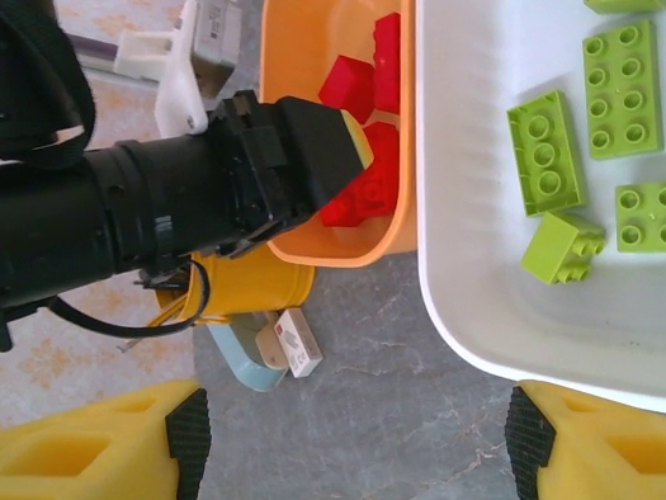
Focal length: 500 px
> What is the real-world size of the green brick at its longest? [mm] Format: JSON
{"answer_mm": 63}
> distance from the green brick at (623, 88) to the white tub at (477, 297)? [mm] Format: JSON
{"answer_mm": 129}
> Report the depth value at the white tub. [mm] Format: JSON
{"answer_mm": 272}
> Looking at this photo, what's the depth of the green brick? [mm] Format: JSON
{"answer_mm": 240}
